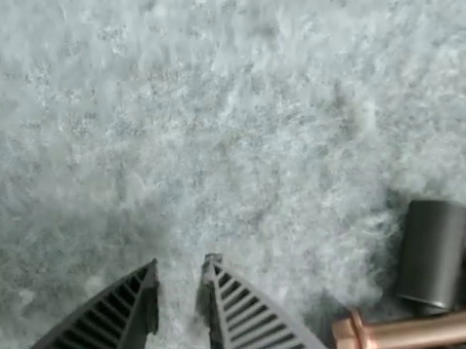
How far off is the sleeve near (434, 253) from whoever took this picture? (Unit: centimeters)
13.6 centimeters
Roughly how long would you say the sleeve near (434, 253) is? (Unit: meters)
0.034 meters
